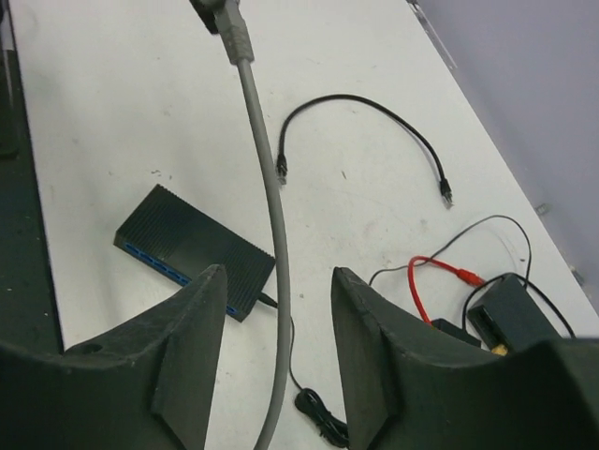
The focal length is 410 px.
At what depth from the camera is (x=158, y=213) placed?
37.2 centimetres

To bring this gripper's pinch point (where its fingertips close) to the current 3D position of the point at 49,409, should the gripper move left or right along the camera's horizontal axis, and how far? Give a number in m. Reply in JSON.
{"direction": "left", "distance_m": 0.019}

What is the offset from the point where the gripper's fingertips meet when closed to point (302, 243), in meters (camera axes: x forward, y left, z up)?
(0.310, -0.011, -0.002)

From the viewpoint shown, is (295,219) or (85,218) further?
(295,219)

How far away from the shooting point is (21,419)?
38 millimetres

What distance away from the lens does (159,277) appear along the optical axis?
373 mm

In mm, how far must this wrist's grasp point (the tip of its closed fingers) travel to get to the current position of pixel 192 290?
42

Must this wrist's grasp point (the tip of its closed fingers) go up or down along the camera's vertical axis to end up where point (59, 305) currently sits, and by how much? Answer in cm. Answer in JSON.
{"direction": "down", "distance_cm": 4.8}

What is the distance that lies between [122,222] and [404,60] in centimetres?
57.8

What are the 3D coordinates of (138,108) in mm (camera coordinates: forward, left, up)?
(448, 180, 131)

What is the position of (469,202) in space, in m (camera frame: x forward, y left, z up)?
(0.622, -0.257, 0.035)

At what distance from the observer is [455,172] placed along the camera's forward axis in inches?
25.18

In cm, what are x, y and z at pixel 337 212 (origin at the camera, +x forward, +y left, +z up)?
(50.1, -4.6, 1.6)

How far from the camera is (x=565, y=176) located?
0.67m

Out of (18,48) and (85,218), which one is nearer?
(85,218)

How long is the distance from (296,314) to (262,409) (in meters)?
0.10

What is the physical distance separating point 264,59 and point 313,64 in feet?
0.27

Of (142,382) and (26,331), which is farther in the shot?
(26,331)

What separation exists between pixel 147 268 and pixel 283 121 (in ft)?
0.88

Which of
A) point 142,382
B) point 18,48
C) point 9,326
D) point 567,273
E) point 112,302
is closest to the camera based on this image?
point 142,382

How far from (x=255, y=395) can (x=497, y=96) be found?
26.86 inches

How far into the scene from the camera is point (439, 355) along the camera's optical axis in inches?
2.69

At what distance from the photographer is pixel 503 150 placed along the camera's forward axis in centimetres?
75.3

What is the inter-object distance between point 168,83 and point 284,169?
0.17 m

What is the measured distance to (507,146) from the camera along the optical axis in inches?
29.45

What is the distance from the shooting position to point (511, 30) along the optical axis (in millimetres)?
713

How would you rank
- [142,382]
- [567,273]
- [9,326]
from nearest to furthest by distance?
[142,382] → [9,326] → [567,273]
